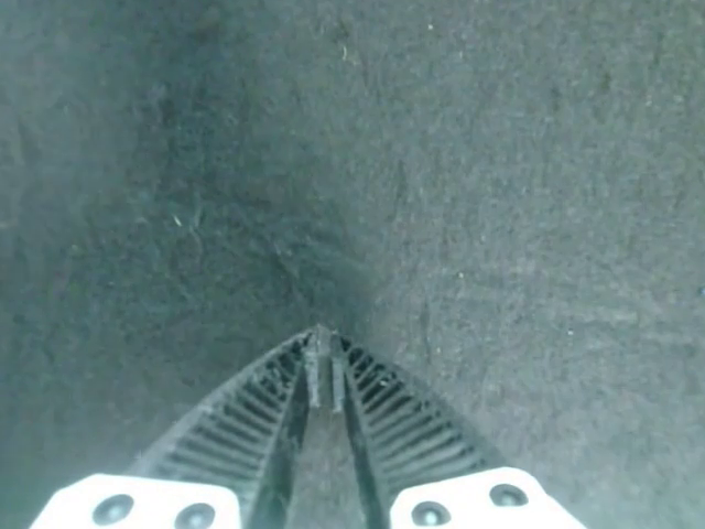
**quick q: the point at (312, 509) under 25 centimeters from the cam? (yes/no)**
yes

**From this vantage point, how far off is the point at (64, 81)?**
approx. 14.8 centimeters

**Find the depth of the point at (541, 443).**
approx. 13.5 centimeters

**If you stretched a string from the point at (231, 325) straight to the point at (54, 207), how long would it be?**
approx. 6.3 centimeters

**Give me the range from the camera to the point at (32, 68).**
approx. 14.9 centimeters

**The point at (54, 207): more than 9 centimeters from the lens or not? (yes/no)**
yes

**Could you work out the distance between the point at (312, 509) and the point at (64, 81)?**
approx. 14.3 centimeters

